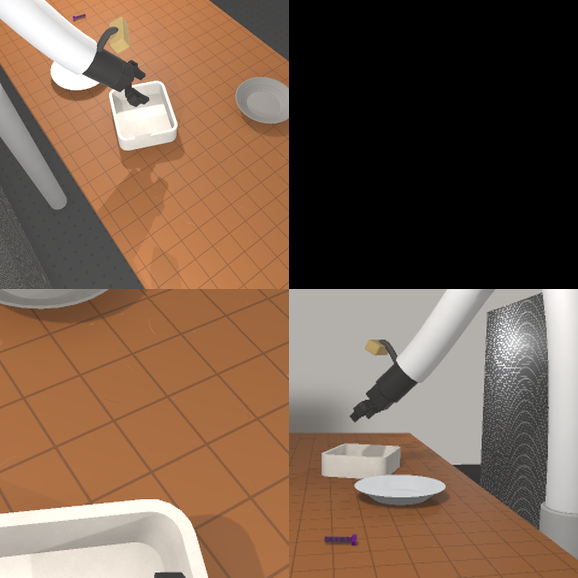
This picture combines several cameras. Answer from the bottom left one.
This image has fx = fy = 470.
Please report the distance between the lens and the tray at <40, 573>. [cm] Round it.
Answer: That's 25 cm.
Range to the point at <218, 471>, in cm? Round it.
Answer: It's about 32 cm away.
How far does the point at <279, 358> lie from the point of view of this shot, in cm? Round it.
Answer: Depth: 39 cm.
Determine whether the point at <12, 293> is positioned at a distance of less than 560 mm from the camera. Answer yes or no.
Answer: yes
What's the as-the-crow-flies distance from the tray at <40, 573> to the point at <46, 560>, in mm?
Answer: The distance is about 8 mm.
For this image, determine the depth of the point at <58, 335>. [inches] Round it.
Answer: Roughly 14 in.
